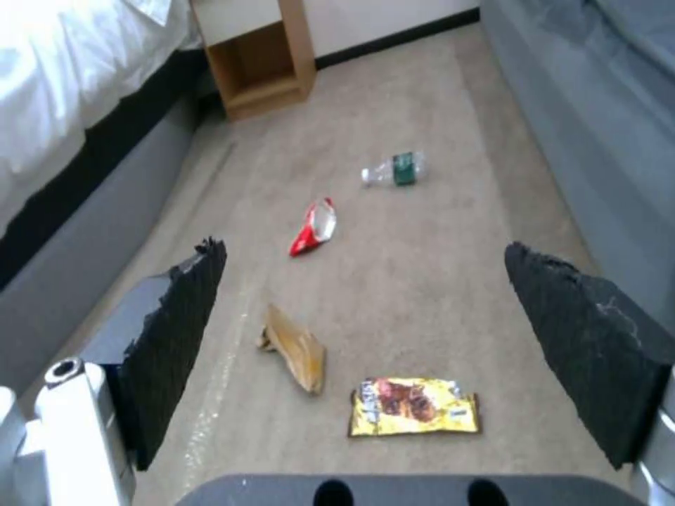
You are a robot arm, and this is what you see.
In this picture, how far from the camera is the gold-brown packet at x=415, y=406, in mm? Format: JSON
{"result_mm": 543}
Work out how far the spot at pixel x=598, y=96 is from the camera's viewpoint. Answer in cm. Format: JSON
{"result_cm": 52.3}
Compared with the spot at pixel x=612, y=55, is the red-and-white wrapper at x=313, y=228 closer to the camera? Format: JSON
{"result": false}
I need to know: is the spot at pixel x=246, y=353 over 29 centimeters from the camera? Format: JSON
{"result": true}
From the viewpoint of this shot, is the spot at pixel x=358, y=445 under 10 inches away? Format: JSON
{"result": false}
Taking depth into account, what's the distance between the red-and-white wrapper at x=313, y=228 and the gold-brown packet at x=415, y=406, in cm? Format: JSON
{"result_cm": 43.7}
